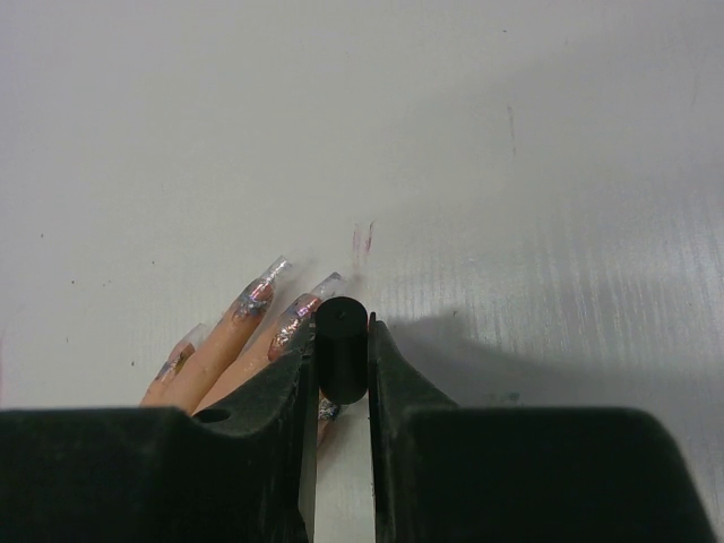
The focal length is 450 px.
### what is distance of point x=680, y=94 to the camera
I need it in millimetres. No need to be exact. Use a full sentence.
As far as I can tell, point x=680, y=94 is 125 millimetres from the camera.

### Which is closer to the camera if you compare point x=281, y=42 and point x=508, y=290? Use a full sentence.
For point x=281, y=42 versus point x=508, y=290, closer to the camera is point x=508, y=290.

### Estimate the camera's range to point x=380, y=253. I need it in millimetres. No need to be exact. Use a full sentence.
Point x=380, y=253 lies at roughly 169 millimetres from the camera.

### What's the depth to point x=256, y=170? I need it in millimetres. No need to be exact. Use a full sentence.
The distance from the camera to point x=256, y=170 is 208 millimetres.

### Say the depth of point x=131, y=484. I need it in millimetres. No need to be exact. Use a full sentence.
Point x=131, y=484 is at a depth of 33 millimetres.

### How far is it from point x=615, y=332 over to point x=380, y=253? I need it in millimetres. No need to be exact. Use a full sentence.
distance from point x=615, y=332 to point x=380, y=253 is roughly 82 millimetres

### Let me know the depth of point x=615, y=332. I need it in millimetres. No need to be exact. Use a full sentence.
The scene depth at point x=615, y=332 is 126 millimetres.

